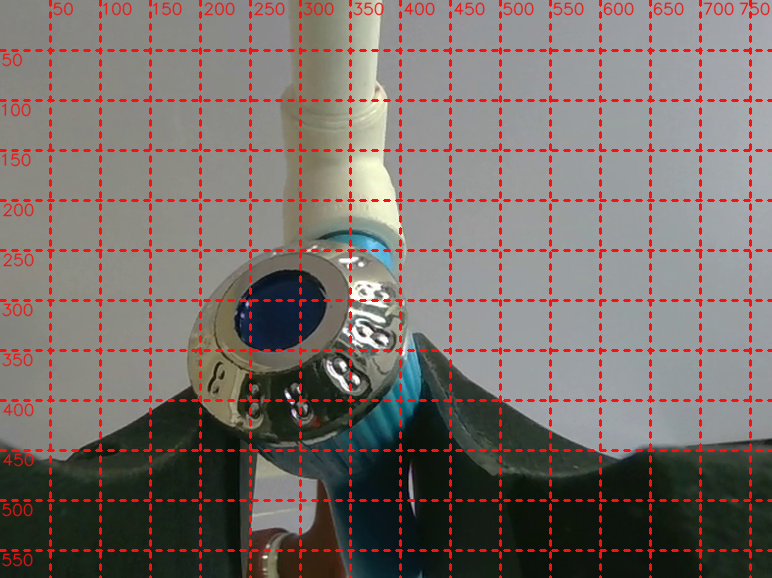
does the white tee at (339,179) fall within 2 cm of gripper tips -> No.
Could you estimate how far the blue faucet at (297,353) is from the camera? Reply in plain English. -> The estimated depth of the blue faucet at (297,353) from the camera is 8.5 cm.
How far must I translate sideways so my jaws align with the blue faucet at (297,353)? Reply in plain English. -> Seen from the wrist camera, the blue faucet at (297,353) is offset from the fingertips by 0.5 cm to the left.
